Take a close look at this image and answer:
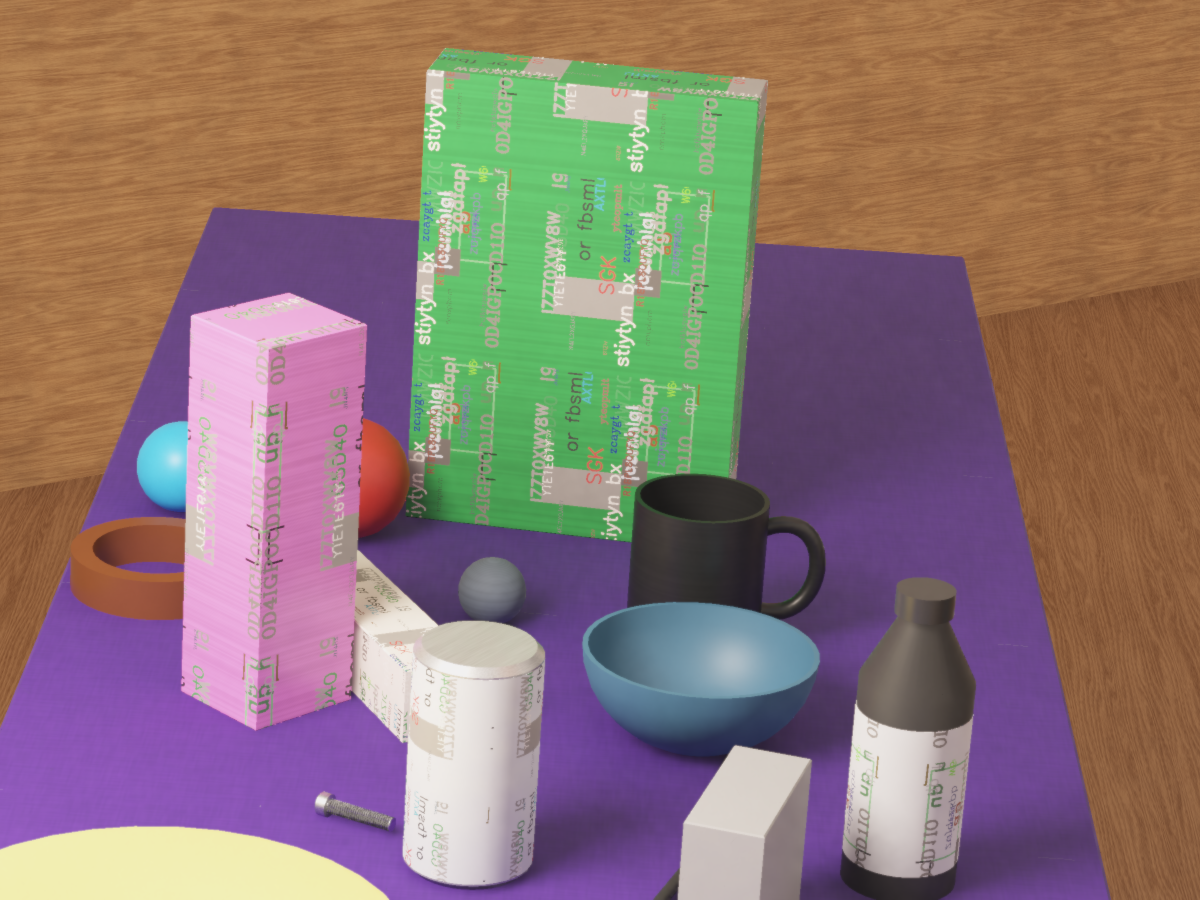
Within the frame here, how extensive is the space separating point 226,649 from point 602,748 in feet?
0.70

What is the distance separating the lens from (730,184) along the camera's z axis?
2.25 m

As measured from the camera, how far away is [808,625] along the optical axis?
2.23m

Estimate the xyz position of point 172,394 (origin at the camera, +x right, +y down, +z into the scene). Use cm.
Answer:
(-28.9, -3.7, 253.7)

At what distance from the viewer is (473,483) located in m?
2.34

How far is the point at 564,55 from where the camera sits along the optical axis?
4942 mm

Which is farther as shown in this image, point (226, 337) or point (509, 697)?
point (226, 337)

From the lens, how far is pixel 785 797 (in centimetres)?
182.3

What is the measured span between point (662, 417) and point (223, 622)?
0.37 meters

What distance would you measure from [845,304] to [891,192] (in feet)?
8.45

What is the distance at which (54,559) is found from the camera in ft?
14.63

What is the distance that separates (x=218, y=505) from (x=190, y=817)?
0.594 feet

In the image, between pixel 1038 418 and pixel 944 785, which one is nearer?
pixel 944 785

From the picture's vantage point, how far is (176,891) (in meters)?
1.85

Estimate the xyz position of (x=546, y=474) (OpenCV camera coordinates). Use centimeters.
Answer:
(-3.3, 1.5, 233.0)

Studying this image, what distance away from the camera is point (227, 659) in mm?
2050

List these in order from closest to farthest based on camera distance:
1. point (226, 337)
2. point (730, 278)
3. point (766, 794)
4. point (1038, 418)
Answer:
point (766, 794) → point (226, 337) → point (730, 278) → point (1038, 418)
